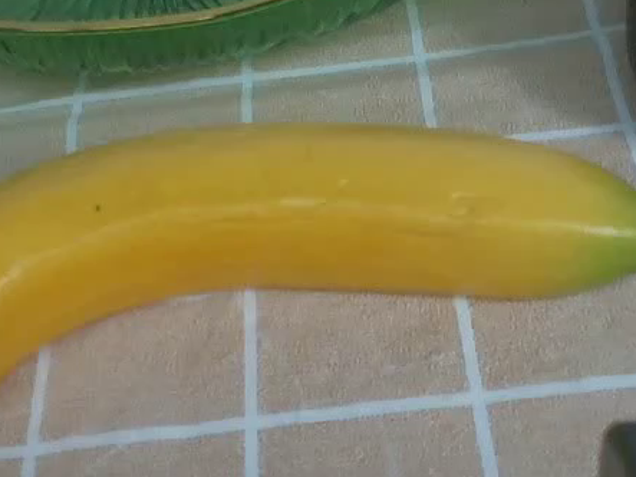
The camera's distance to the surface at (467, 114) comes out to 33.6 cm.
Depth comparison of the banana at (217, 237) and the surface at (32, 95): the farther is the surface at (32, 95).
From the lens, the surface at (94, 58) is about 34.1 cm away.
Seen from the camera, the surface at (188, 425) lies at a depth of 27.8 cm.
